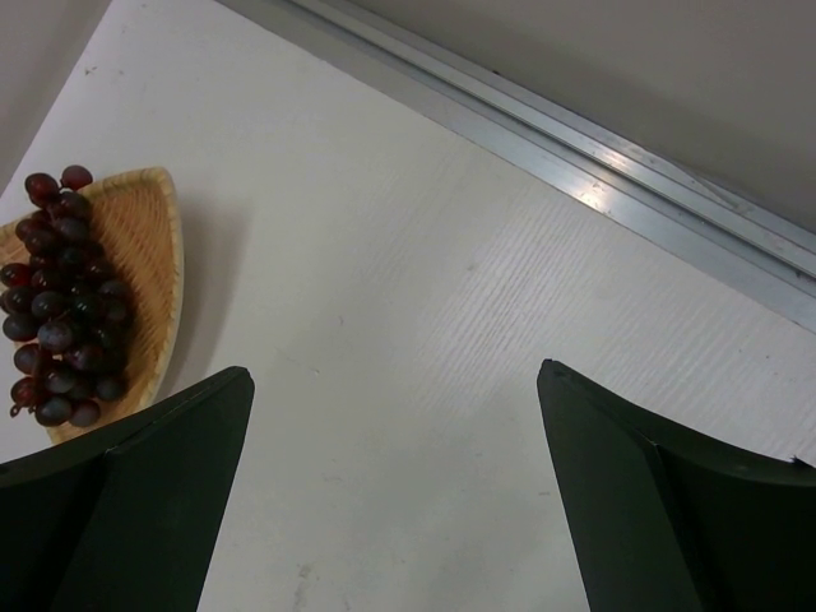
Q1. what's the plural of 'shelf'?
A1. The plural of 'shelf' is 'shelves'.

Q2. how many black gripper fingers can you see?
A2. There are two black gripper fingers in view.

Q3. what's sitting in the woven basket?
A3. A bunch of dark red grapes is in the woven basket.

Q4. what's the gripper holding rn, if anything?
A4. Nothing, it's empty.

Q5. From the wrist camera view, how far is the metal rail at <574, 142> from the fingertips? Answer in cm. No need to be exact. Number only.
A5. 23

